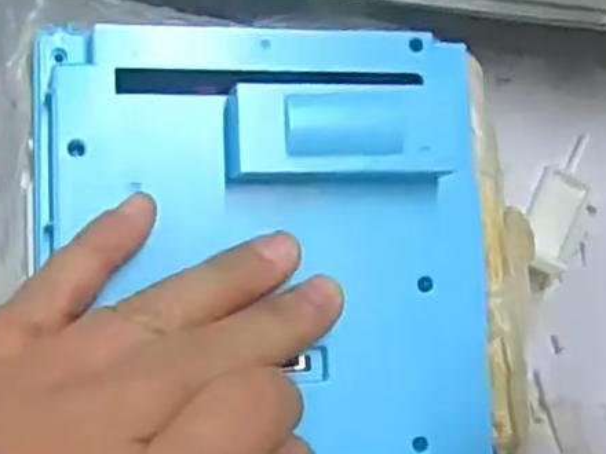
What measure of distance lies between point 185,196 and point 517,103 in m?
0.151

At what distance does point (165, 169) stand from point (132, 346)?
0.058 m

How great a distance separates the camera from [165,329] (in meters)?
0.208

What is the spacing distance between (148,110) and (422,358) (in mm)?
104

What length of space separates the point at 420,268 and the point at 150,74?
0.307 ft

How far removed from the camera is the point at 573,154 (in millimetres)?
336

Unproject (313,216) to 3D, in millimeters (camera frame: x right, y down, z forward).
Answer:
(3, -3, 251)

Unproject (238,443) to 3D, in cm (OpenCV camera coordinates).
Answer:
(-1.4, 4.6, 18.9)

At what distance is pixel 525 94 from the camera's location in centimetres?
33.9

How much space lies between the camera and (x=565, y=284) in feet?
1.096

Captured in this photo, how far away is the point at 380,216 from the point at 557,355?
112mm

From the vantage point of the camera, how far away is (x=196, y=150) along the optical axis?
0.243 metres

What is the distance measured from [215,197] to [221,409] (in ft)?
0.233

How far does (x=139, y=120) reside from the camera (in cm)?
24.0

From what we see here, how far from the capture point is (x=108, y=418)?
184mm

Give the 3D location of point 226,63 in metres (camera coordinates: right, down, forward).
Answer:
(-0.021, -0.046, 0.247)

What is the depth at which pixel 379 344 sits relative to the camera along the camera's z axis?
253 millimetres

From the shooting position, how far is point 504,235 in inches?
11.28
